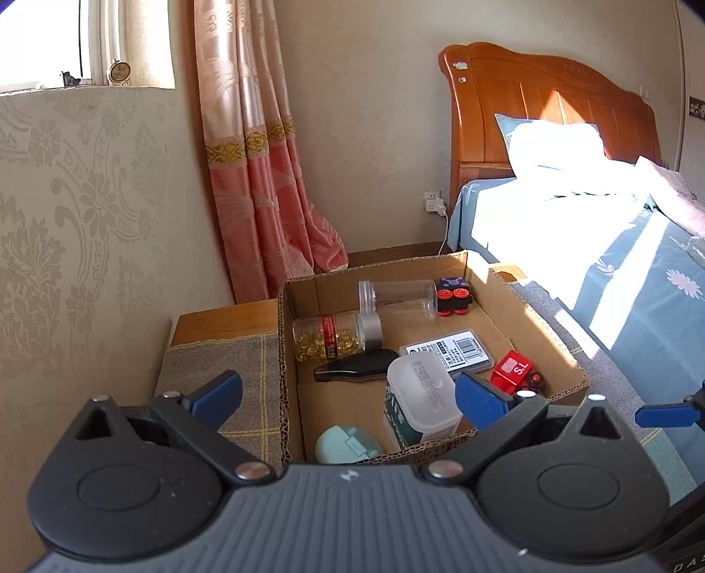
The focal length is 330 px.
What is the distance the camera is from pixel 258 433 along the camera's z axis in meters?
0.298

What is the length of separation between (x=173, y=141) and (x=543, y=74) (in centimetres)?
160.8

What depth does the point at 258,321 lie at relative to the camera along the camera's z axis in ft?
1.457

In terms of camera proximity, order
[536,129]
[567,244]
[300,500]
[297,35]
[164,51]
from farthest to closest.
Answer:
[536,129] > [297,35] > [567,244] > [164,51] > [300,500]

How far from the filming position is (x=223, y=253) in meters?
0.884

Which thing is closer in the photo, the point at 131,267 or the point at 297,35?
the point at 131,267

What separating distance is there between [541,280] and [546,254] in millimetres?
81

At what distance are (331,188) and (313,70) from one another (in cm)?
53.0

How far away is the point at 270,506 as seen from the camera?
0.160 feet

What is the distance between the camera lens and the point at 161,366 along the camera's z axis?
1.301 feet

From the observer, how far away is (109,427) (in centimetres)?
6.8

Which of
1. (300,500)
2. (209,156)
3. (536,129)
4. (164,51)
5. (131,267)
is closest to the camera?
(300,500)

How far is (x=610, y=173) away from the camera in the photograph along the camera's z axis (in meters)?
1.155

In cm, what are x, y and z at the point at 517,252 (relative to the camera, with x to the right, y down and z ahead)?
(56.7, -14.5, 98.7)

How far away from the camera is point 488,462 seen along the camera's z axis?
0.205 feet

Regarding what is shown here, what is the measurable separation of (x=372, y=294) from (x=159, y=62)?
64.6 cm

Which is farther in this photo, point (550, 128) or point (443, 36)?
point (550, 128)

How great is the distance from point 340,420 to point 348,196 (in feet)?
4.139

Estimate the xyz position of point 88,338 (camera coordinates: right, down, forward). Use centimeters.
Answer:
(-24.9, 4.1, 24.1)

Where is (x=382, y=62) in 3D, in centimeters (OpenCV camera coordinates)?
(14.3, -97.4, 111.7)

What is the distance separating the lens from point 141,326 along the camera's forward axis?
361mm

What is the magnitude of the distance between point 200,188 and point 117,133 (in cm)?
40.3

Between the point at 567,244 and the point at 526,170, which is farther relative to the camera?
the point at 526,170
